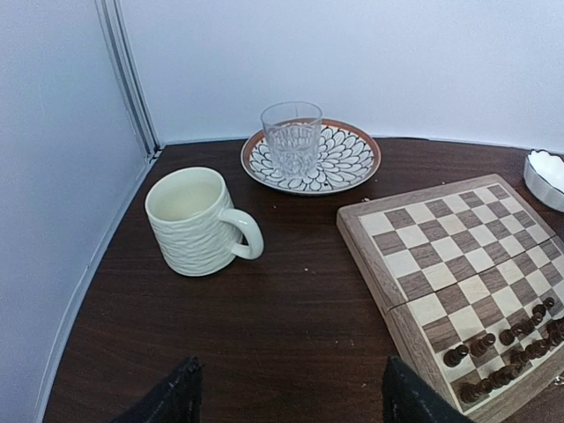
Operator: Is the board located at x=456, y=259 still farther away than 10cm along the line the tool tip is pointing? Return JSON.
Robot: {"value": true}
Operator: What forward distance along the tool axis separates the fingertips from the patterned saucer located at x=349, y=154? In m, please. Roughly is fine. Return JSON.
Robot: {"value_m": 0.40}
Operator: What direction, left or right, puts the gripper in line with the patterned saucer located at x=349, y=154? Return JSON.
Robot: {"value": "right"}
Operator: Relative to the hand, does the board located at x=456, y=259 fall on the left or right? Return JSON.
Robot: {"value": "right"}
